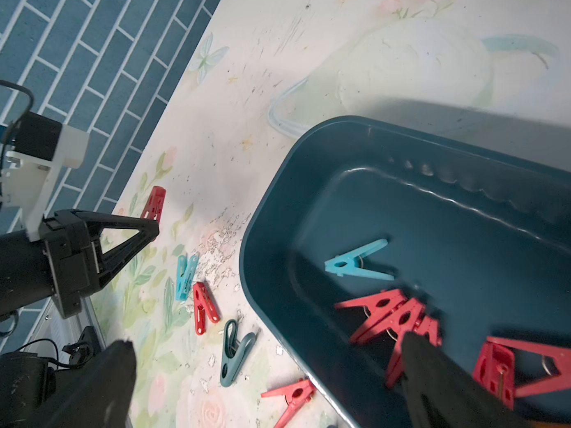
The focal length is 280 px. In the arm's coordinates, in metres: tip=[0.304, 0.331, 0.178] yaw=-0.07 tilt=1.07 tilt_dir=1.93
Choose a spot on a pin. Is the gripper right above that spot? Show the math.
Pin: pixel (235, 350)
Where the gripper would land: (387, 345)
Error right in the image ~ -0.153 m
Error up in the image ~ -0.008 m
Image right, in the arm's axes = (cos(yaw), sin(yaw)) = (cos(-0.07), sin(-0.07)) = (0.998, -0.070)
Image up, in the arm's axes = (-sin(yaw), cos(yaw)) = (0.070, 0.998)
Move = error right * image right + error up * image up = -0.153 * (0.998, -0.070) + (-0.008) * (0.070, 0.998) = (-0.153, 0.003) m
Target = tip + move = (0.304, 0.331) + (-0.153, 0.003) = (0.151, 0.334) m
Length of the move = sqrt((-0.153)**2 + 0.003**2) = 0.153 m
Lined up (within 0.02 m)? 0.153 >= 0.02, so no
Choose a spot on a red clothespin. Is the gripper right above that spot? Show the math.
Red clothespin: pixel (298, 392)
Where the gripper would land: (387, 345)
Error right in the image ~ -0.080 m
Error up in the image ~ -0.036 m
Image right, in the arm's axes = (cos(yaw), sin(yaw)) = (cos(-0.07), sin(-0.07)) = (0.998, -0.070)
Image up, in the arm's axes = (-sin(yaw), cos(yaw)) = (0.070, 0.998)
Move = error right * image right + error up * image up = -0.080 * (0.998, -0.070) + (-0.036) * (0.070, 0.998) = (-0.082, -0.030) m
Target = tip + move = (0.304, 0.331) + (-0.082, -0.030) = (0.222, 0.301) m
Length of the move = sqrt((-0.082)**2 + (-0.030)**2) = 0.087 m
Lined up (within 0.02 m)? 0.087 >= 0.02, so no
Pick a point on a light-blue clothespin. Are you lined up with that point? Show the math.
Light-blue clothespin: pixel (186, 268)
Where the gripper would land: (387, 345)
Error right in the image ~ -0.241 m
Error up in the image ~ 0.081 m
Image right, in the arm's axes = (cos(yaw), sin(yaw)) = (cos(-0.07), sin(-0.07)) = (0.998, -0.070)
Image up, in the arm's axes = (-sin(yaw), cos(yaw)) = (0.070, 0.998)
Move = error right * image right + error up * image up = -0.241 * (0.998, -0.070) + 0.081 * (0.070, 0.998) = (-0.235, 0.098) m
Target = tip + move = (0.304, 0.331) + (-0.235, 0.098) = (0.069, 0.429) m
Length of the move = sqrt((-0.235)**2 + 0.098**2) = 0.255 m
Lined up (within 0.02 m)? 0.255 >= 0.02, so no
